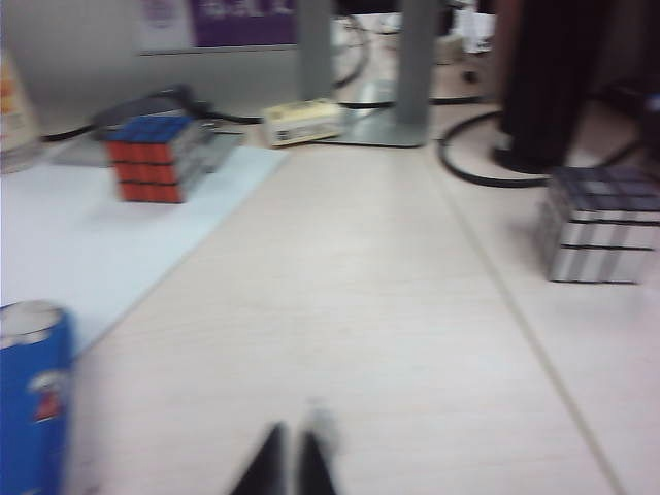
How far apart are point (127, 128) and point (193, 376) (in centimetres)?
24.8

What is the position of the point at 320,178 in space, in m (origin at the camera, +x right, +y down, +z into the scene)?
(-0.015, -0.063, 0.443)

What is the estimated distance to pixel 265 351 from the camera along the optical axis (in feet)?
0.889

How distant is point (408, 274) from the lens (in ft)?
1.058

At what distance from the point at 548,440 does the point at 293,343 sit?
0.458 ft

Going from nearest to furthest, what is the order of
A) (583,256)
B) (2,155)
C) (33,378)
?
(33,378) < (583,256) < (2,155)

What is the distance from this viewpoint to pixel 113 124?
20.26 inches

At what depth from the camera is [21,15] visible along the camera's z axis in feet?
1.586

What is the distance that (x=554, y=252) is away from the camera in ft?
1.013

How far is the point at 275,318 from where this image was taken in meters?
0.293

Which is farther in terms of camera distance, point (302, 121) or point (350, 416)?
point (302, 121)

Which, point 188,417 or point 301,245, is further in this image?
point 301,245

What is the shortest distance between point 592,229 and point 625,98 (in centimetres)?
35.8

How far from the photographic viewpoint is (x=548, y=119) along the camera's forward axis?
16.09 inches

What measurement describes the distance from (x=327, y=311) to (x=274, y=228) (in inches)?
4.21

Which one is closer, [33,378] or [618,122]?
[33,378]

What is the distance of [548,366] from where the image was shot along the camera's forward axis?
25.6 cm

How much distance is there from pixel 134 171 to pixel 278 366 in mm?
236

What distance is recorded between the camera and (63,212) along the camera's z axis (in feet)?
1.335

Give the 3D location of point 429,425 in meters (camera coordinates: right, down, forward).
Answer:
(0.046, 0.087, 0.229)

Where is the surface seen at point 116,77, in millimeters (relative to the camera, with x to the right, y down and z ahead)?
(-246, -188, 527)

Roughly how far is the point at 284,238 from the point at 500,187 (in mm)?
200

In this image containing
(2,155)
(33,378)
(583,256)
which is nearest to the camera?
(33,378)
